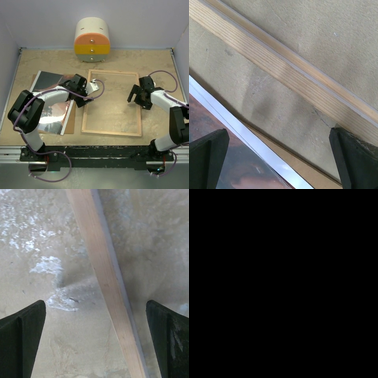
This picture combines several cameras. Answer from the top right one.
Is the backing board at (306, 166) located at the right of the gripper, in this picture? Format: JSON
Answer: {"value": true}
